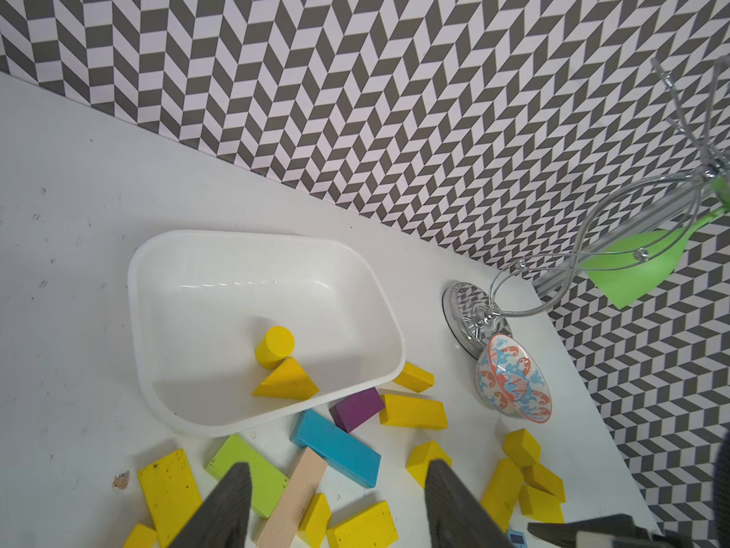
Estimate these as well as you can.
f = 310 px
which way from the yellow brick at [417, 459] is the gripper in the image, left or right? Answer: left
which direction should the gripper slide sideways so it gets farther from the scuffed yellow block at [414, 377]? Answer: left
